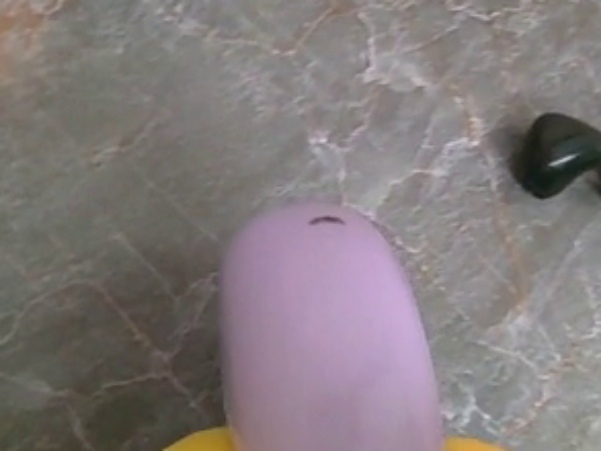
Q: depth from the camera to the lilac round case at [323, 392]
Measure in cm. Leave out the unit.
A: 7.2
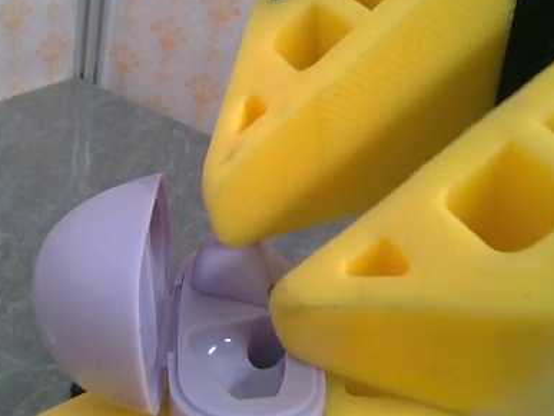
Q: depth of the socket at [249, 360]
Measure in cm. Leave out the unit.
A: 8.0
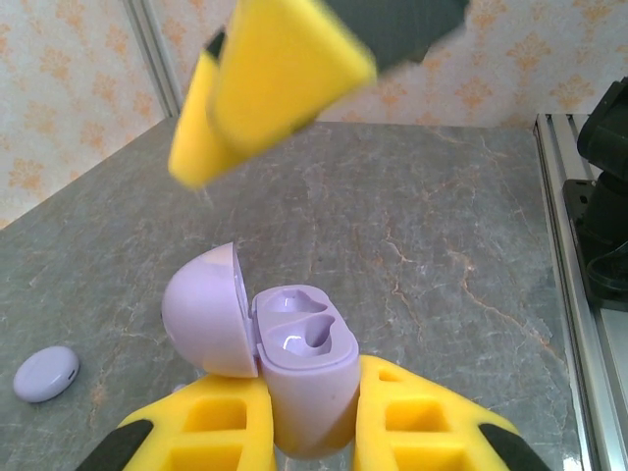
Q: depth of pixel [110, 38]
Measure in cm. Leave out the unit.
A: 71.2
